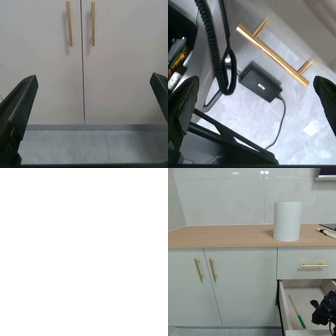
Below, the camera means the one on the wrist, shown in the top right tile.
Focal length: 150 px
Query: distance camera point (269,94)
(in centimetres)
Result: 82.8
Query: distance camera point (276,101)
(in centimetres)
Result: 87.3
Query: distance camera the black adapter at (261,84)
(in centimetres)
Result: 78.8
Query: distance camera point (320,143)
(in centimetres)
Result: 112.7
Query: distance camera point (209,12)
(in centimetres)
Result: 34.7
Query: distance camera point (324,139)
(in centimetres)
Result: 109.9
Query: Depth comparison between point (289,134) and point (206,32): which is farther?
Result: point (289,134)
